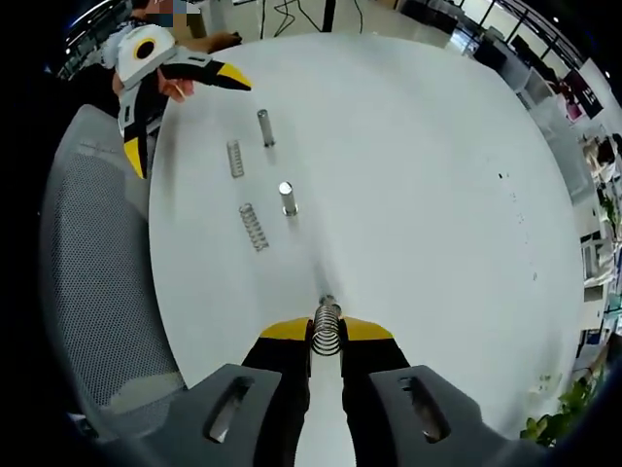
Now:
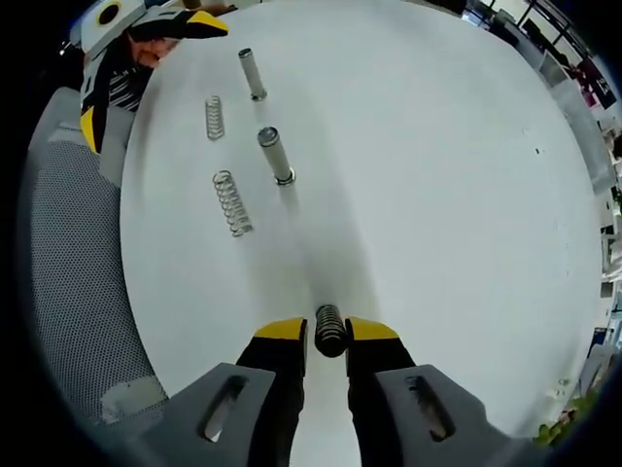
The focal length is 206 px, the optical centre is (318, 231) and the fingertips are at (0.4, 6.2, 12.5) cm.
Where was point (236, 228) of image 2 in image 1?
[256, 245]
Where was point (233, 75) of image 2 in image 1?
[247, 119]
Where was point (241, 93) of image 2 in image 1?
[255, 138]
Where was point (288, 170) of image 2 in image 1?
[295, 207]
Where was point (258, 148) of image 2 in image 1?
[274, 190]
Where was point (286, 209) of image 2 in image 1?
[293, 234]
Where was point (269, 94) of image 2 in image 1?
[277, 142]
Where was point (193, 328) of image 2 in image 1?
[217, 322]
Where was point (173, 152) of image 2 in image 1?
[200, 182]
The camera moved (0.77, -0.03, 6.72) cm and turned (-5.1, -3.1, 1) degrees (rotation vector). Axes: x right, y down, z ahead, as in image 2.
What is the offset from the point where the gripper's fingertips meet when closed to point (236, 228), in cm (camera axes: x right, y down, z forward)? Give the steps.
In image 1: (256, 245)
Lens distortion: small
With the camera's turn undone = (256, 245) rotated by (5.1, 3.1, -1) degrees = (268, 228)
Parallax in x = 268 - 236 = 32 px
Pixels from centre = 268 - 318 = -50 px
Depth = (focal length * move right - pixels from centre * move ahead) / parallax = (206 * 0.77 - (-50) * 6.72) / 32 = (158.62 - (-336)) / 32 = 494.62 / 32 = 15.5 cm
Right of the camera ~ -6.6 cm
Down from the camera ~ -0.2 cm
From the fingertips = (right, down, depth) - fingertips = (-6.6, -0.2, 15.5) - (0.4, 6.2, 12.5) = (-7.0, -6.4, 3.0) cm
Is that point where the fingertips would close? no
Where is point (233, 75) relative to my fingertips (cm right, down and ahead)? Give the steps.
In image 1: (247, 119)
Lens distortion: too large to triangulate
Depth ~ 17.4 cm
Right of the camera ~ -9.9 cm
Down from the camera ~ -18.1 cm
From the fingertips = (right, down, depth) - fingertips = (-9.9, -18.1, 17.4) - (0.4, 6.2, 12.5) = (-10.3, -24.3, 4.9) cm
Is that point where the fingertips would close? no
